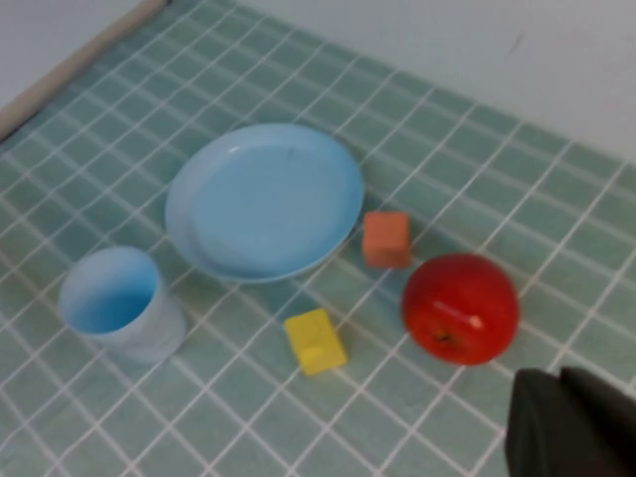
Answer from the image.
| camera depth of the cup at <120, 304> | 488 mm |
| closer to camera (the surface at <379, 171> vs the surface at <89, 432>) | the surface at <89, 432> |
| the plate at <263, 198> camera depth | 567 mm |
